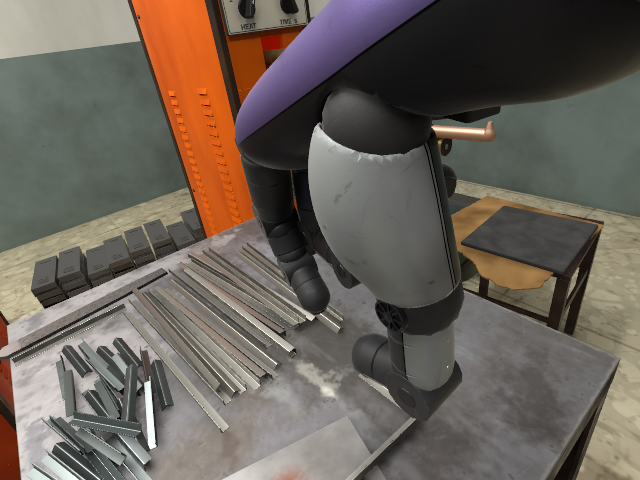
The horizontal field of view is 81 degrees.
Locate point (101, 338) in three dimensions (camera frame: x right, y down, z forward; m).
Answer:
(-0.299, 0.135, 0.512)

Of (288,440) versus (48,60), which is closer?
(288,440)

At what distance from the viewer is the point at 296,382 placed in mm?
404

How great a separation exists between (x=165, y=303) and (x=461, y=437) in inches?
17.07

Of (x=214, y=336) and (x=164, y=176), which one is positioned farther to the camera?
(x=164, y=176)

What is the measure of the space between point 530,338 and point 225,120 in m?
0.82

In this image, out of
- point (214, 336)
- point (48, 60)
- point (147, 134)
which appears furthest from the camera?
point (147, 134)

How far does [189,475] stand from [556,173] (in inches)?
94.74

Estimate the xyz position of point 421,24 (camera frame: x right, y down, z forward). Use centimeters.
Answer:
(2.5, -5.3, 9.1)

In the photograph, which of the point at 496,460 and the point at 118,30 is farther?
the point at 118,30

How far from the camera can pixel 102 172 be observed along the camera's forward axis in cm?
284.4

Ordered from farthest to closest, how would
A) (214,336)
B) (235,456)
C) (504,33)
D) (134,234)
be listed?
(134,234) > (214,336) > (235,456) > (504,33)

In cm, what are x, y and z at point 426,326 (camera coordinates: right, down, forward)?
(4.5, 3.7, 15.9)

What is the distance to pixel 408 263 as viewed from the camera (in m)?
0.14

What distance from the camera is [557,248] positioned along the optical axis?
1.00 m

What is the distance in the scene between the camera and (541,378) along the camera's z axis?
36.9cm

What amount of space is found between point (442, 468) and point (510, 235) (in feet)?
3.03

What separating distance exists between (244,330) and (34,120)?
2859 millimetres

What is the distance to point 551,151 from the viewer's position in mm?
2115

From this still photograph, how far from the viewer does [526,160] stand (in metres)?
2.24

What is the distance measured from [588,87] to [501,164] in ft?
8.38

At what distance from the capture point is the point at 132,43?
8.916 feet

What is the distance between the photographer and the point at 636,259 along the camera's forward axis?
163.3 cm
